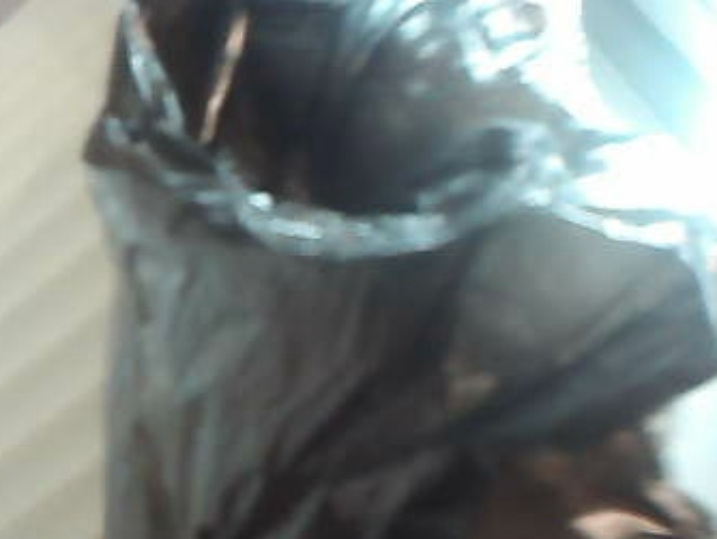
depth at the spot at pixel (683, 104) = 5.34 m
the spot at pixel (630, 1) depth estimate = 5.52 m
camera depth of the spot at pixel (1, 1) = 0.70 m
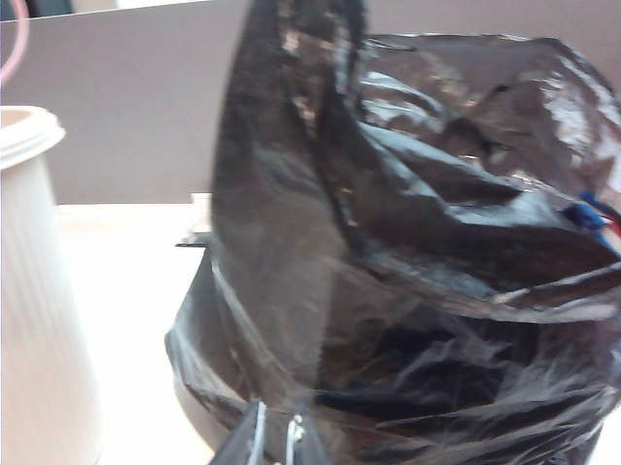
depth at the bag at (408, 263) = 0.15 m
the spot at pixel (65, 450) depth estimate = 0.32 m
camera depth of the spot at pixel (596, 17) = 0.57 m
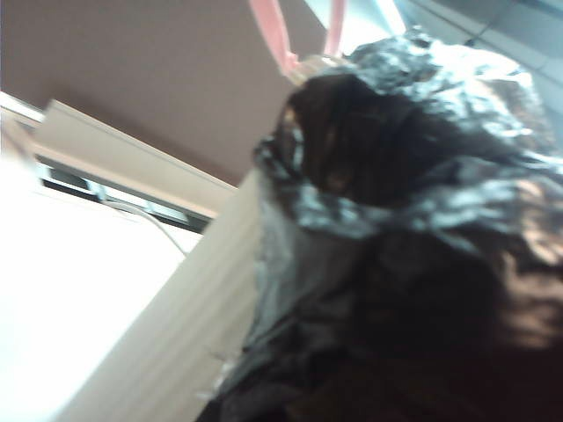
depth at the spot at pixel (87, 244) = 0.40 m
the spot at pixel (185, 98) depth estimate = 0.58 m
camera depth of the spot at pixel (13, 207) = 0.37 m
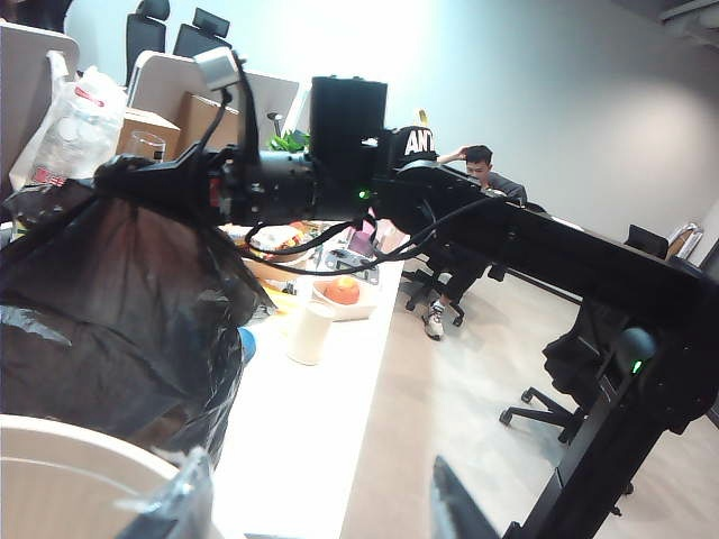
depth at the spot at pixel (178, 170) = 0.37 m
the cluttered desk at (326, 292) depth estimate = 1.12 m
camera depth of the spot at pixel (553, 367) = 2.68 m
